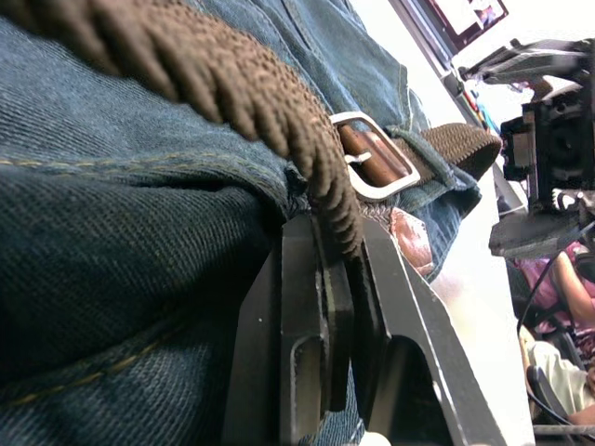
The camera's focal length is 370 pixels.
<question>For this image, determine the depth of the point at [249, 186].</question>
<answer>~8.8cm</answer>
<question>Work out how far the point at [332, 324] is from the point at [444, 313].</question>
<answer>~1.9cm</answer>
<question>Which is closer to the camera if you compare the point at [250, 235] and the point at [332, 324]?</question>
<answer>the point at [332, 324]</answer>
<question>I'd like the distance from the camera to the point at [444, 313].</question>
<answer>~6.2cm</answer>
<question>Does the point at [469, 308] appear closer to the camera than the point at [129, 142] in this picture? Answer yes or no.</question>
<answer>no</answer>
<question>Less than 5.3cm between the lens and the point at [265, 187]? Answer yes or no.</question>
<answer>no</answer>
